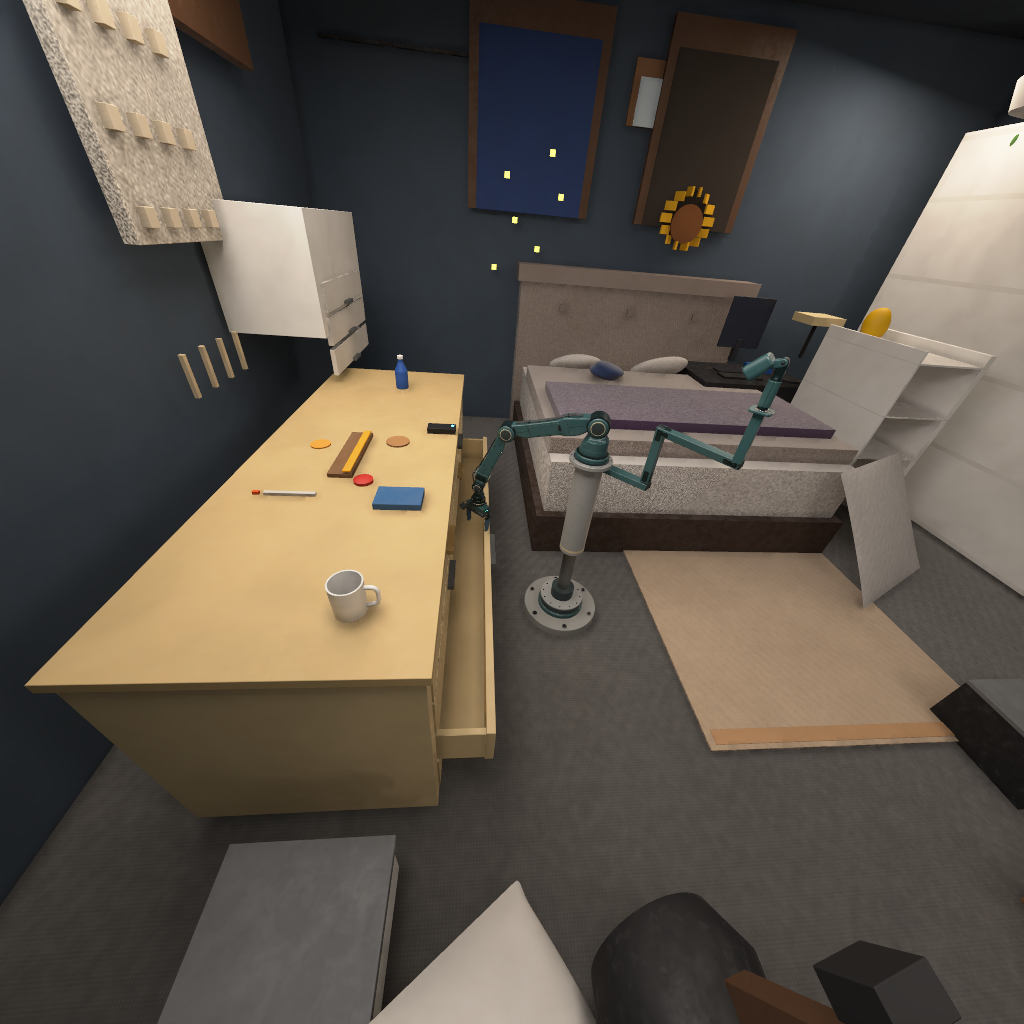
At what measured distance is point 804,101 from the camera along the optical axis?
9.449ft

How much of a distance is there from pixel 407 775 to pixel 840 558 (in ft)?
9.844

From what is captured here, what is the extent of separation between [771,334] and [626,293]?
1.654m

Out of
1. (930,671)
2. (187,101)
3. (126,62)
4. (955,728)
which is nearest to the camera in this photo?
(126,62)

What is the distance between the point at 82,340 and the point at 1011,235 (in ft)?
16.453

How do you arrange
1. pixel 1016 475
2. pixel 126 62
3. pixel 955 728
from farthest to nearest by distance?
1. pixel 1016 475
2. pixel 955 728
3. pixel 126 62

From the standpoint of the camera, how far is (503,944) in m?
0.982

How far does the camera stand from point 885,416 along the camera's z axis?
253.1 centimetres

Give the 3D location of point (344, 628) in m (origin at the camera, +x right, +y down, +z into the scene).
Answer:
(-0.398, 0.277, 0.929)

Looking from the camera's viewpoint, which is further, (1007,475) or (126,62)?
(1007,475)

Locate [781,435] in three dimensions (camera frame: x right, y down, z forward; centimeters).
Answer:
(168.9, -47.9, 245.0)

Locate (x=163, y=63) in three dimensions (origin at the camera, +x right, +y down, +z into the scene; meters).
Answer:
(-1.280, -1.647, 1.435)

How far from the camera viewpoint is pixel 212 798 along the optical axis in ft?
3.840

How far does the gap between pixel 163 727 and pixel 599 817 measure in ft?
4.401

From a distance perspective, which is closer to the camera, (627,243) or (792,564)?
(792,564)

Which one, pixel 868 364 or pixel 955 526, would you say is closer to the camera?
pixel 868 364

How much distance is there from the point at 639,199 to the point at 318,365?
2.905m

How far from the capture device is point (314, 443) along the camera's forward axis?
5.373 feet

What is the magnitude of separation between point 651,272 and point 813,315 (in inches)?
52.26

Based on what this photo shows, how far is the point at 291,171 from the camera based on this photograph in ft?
8.791

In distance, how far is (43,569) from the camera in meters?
1.188

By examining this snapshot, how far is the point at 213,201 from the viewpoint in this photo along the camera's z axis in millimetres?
1714

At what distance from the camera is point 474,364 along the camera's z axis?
3.835 meters
